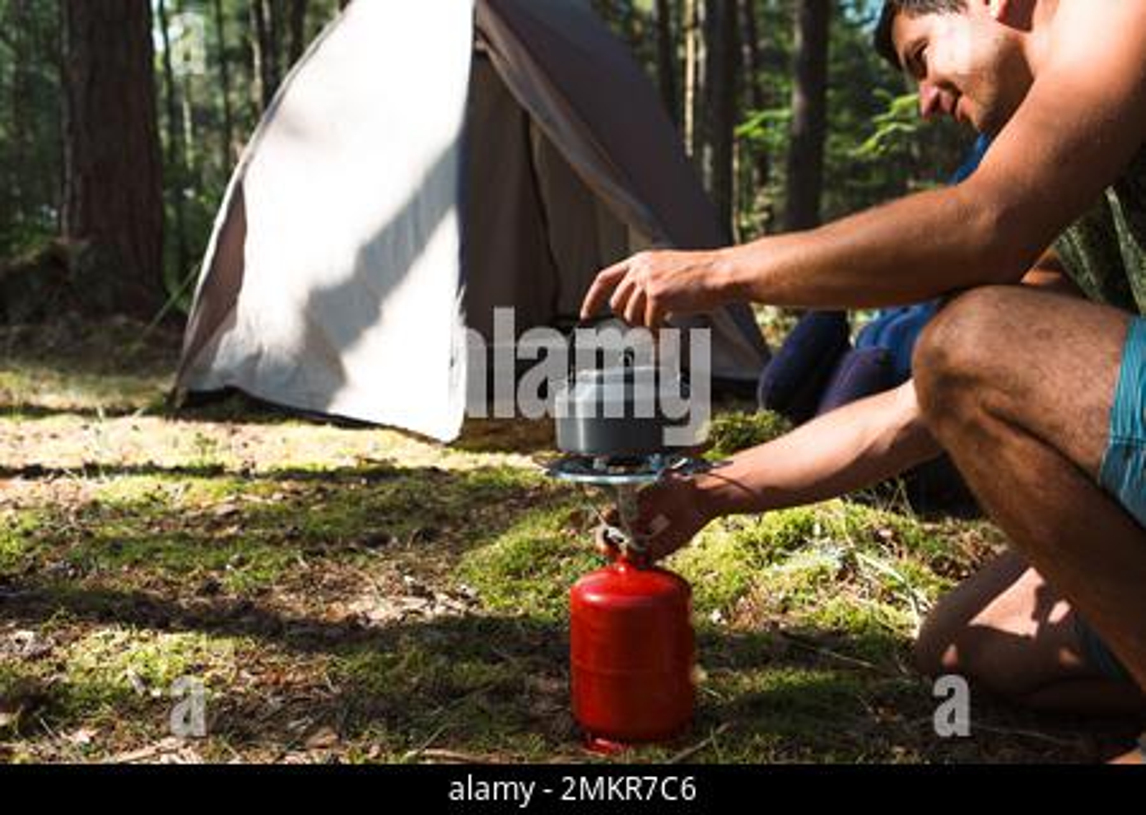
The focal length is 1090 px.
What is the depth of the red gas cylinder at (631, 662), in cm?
187.4
